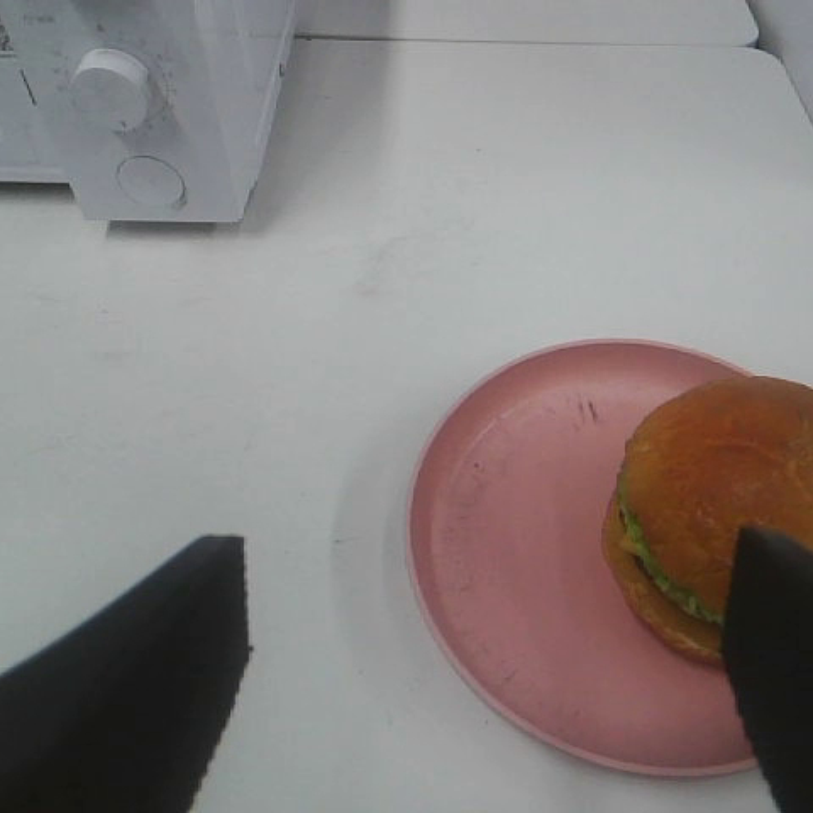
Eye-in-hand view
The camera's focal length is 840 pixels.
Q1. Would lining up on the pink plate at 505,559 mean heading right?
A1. Yes

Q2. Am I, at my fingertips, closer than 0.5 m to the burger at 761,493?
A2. Yes

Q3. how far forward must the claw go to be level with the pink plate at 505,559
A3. Roughly 23 cm

